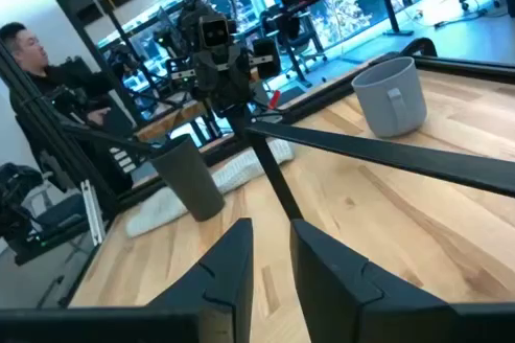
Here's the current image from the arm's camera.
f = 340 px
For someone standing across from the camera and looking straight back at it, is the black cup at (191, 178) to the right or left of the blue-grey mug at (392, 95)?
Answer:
Right.
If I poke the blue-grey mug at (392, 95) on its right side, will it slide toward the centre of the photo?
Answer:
Yes.
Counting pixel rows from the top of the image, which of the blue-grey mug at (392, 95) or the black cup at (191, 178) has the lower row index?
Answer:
The blue-grey mug.
